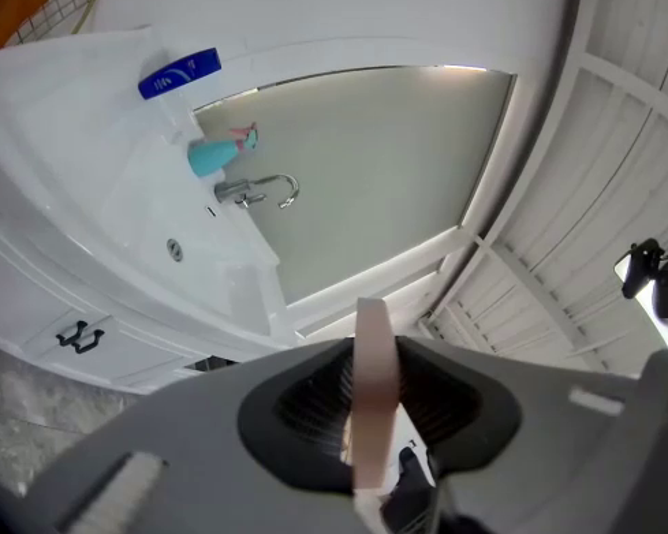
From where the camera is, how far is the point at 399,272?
188.7 cm

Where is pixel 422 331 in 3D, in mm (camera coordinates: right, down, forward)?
(2080, 1593, 4601)

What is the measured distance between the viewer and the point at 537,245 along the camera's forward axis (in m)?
1.409

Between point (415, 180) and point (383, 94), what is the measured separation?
64.1cm

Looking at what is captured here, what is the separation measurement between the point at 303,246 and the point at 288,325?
22.19 inches

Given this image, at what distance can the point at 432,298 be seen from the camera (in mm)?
3595

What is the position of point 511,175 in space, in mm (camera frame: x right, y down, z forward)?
(1514, -761, 1260)

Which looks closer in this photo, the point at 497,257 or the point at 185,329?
the point at 185,329

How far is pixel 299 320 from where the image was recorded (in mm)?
1756

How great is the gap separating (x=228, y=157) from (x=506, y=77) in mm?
1592

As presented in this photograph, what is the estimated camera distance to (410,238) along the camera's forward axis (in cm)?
177.5

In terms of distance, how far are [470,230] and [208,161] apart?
7.463 ft

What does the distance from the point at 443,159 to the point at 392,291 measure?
6.479ft

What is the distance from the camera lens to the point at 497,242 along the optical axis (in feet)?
6.073

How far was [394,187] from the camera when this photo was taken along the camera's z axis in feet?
3.802

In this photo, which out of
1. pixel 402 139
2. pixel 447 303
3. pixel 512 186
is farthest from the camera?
pixel 447 303

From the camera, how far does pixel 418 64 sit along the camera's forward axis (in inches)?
18.54

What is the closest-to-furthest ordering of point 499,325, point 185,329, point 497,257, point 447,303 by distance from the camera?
1. point 185,329
2. point 497,257
3. point 499,325
4. point 447,303

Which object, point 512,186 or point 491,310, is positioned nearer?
point 512,186

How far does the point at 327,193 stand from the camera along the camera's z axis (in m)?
1.012

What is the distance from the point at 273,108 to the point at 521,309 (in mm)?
3041

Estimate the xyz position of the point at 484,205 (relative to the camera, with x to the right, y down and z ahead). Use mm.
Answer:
(1376, -544, 1529)
